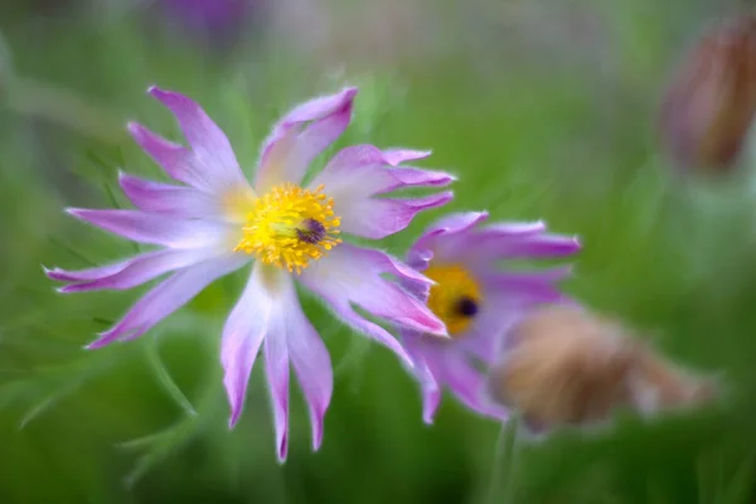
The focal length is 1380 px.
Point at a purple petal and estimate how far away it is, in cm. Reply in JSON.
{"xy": [245, 339], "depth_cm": 23.4}
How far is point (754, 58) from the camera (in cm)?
31.8
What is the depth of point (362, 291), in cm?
24.2
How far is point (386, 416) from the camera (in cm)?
35.1
